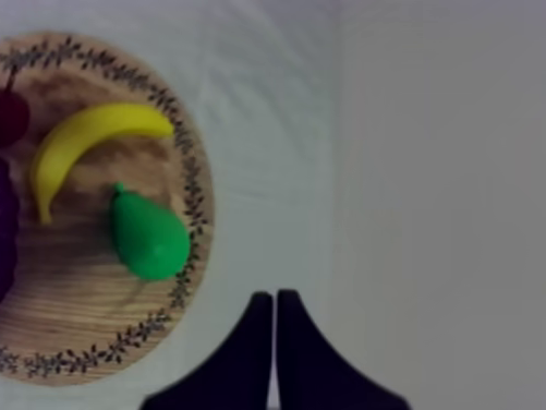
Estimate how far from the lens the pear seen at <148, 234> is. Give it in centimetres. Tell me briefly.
Close to 32.6 centimetres.
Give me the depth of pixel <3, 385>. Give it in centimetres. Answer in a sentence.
It's about 28.0 centimetres away.
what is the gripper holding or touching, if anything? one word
Nothing
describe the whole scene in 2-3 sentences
A round, wood-patterned plate with a dark leafy border is partly visible on the left, holding a yellow banana, a green pear, a dark red round item and a dark purple item cut off by the frame. The rest of the view is a mostly empty pale surface. Two dark gripper fingers come in from the bottom, close together.
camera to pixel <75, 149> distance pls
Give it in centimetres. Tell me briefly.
Looks like 31.1 centimetres.
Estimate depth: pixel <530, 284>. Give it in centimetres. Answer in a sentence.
That's 39.8 centimetres.
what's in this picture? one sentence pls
A round wooden-looking plate with a banana, a green pear and other fruit-like items sits on a pale surface, with dark gripper fingers at the bottom edge.
